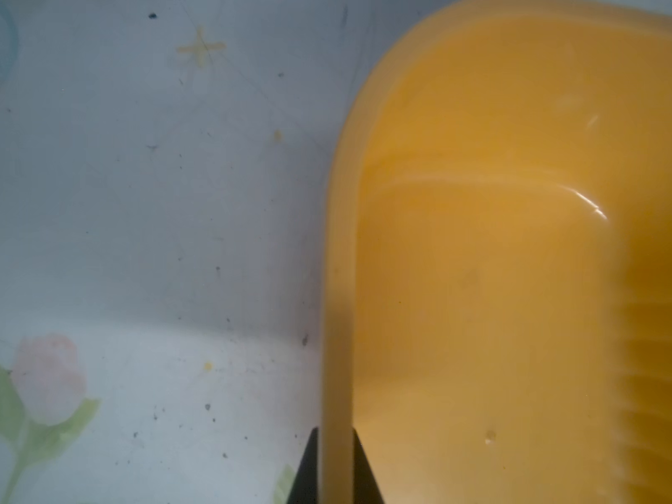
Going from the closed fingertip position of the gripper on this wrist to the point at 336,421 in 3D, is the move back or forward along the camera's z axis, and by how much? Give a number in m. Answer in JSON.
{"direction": "back", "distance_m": 0.031}

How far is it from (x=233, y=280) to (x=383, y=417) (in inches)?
3.72

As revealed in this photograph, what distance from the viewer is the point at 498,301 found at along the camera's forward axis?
13.1cm

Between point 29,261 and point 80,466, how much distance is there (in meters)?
0.101

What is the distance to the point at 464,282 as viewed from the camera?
13.0 cm

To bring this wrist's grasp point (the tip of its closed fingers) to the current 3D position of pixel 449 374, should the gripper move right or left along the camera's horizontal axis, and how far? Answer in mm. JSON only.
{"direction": "right", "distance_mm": 53}

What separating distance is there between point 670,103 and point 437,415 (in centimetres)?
13.5

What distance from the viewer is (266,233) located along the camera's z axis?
0.141 m

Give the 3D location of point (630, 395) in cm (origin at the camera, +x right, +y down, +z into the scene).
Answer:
(14.0, 6.4, 13.3)

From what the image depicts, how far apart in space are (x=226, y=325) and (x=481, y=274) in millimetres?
125

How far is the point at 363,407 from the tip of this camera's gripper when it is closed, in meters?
0.039

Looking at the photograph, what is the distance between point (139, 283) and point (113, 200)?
4.0cm

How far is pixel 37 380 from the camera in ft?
0.454

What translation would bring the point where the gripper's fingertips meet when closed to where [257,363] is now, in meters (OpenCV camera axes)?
(-0.039, -0.001, 0.048)

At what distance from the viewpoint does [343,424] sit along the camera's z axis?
6.2 cm

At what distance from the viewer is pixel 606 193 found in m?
0.130

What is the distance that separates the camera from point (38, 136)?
141 mm

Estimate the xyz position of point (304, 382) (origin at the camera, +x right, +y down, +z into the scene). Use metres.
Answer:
(-0.016, 0.062, 0.141)

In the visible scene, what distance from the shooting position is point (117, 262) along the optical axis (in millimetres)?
140

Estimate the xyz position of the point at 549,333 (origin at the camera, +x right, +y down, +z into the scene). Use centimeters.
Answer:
(10.1, 3.6, 13.3)

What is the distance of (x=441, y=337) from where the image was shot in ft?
0.424

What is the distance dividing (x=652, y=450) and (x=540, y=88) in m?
0.160
